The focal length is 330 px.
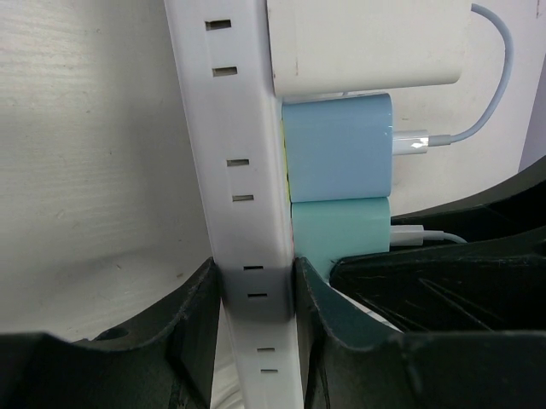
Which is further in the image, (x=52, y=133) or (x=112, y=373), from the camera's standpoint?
(x=52, y=133)

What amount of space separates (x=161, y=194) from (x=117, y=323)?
6.8cm

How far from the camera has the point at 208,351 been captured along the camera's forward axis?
0.354ft

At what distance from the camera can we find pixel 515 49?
0.43 metres

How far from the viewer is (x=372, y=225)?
14.3 centimetres

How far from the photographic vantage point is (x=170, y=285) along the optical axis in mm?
177

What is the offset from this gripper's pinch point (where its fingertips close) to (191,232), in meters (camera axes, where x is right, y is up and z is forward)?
(-0.039, 0.011, 0.031)

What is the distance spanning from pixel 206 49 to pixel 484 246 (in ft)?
0.42

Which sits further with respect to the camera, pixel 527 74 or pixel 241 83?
pixel 527 74

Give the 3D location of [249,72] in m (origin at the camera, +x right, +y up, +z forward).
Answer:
(-0.009, 0.042, 0.104)

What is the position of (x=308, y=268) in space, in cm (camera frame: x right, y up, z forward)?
(1.1, -2.3, 12.6)

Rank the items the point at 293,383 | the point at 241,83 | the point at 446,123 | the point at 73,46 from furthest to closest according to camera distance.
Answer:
the point at 446,123, the point at 293,383, the point at 73,46, the point at 241,83

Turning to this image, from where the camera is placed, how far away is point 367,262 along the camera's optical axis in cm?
14.5

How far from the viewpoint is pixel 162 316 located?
3.32 inches

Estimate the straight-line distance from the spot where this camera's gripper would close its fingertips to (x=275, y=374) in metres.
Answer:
0.05

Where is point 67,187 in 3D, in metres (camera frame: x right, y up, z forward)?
(-0.087, 0.008, 0.137)

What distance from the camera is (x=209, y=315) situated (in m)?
0.11

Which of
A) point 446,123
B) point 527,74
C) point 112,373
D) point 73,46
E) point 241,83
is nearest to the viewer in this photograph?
point 112,373

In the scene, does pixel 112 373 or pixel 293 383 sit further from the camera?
pixel 293 383

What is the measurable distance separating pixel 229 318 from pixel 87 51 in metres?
0.12

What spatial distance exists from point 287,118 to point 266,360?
10.5 centimetres

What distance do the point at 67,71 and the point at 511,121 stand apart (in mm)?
552

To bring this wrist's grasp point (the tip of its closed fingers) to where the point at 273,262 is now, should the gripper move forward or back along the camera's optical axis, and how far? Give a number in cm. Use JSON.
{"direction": "back", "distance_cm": 1.9}

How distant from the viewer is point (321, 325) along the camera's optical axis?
0.255 ft

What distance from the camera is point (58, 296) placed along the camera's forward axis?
0.471ft

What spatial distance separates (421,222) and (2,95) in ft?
0.59

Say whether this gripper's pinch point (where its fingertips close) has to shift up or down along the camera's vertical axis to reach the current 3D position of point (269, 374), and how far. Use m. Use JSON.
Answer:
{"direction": "down", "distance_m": 0.052}
